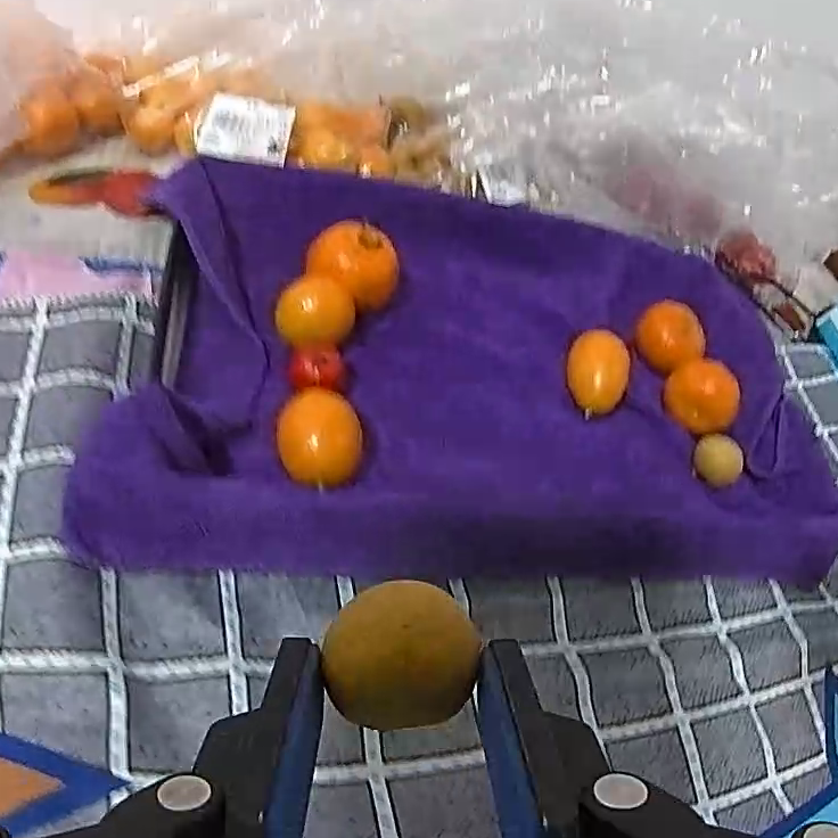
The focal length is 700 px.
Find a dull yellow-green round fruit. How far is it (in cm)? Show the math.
Position in the image: (400, 655)
Endpoints: (322, 655), (478, 655)
Size in the image = 478 - 322 = 156 px
True size ~ 2.6 cm
Depth = focal length * true size / size in the image = 700 * 2.6 / 156 = 11.7 cm
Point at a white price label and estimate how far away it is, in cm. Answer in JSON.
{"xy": [236, 125], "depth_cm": 36.0}
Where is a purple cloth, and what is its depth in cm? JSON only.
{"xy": [482, 475], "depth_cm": 29.2}
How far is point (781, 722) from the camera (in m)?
0.267
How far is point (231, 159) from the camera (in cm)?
32.3
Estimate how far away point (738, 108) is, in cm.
33.0
